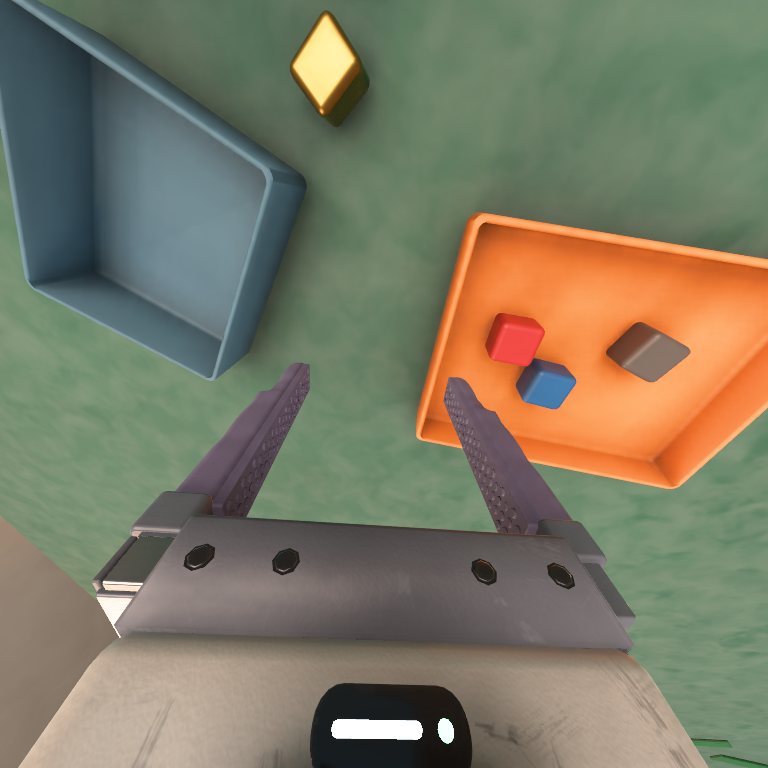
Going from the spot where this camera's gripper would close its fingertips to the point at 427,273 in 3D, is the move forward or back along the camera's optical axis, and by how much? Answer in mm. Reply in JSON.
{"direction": "forward", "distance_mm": 70}

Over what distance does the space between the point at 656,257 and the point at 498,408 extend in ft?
0.55

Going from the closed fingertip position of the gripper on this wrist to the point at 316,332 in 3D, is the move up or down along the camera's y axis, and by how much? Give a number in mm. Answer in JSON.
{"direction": "up", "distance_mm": 51}

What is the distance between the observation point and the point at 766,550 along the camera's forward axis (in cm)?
35.9

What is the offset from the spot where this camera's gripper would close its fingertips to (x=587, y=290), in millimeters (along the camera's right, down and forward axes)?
(165, -74, 56)

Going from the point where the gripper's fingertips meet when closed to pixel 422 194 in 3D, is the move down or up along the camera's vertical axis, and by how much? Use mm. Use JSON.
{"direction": "up", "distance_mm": 141}

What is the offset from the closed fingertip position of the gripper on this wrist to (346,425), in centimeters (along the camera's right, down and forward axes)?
(-4.2, 5.1, 17.4)

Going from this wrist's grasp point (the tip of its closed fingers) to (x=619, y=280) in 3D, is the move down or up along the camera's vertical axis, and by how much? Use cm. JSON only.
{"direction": "up", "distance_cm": 7.9}

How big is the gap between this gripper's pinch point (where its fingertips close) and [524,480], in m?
0.10

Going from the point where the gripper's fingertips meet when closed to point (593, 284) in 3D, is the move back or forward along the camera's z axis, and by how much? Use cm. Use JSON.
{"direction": "forward", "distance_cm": 5.3}

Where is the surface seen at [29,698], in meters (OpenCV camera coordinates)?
(-2.360, 2.093, 1.874)

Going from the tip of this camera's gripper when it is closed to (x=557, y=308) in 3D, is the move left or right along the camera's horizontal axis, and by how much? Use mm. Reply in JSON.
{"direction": "right", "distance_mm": 148}

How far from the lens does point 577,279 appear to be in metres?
0.22

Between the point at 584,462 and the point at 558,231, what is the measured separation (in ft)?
0.74

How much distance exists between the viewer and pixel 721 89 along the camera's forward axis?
0.16 m

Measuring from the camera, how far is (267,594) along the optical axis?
0.05 meters

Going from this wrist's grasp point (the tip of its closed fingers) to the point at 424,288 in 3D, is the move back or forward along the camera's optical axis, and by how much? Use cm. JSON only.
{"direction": "forward", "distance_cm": 7.7}

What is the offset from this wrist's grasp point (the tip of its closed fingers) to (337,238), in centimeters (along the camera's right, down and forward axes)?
(-3.5, -12.0, 6.5)

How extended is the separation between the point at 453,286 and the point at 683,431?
27.4cm

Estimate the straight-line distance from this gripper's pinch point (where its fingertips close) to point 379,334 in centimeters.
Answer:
11.5
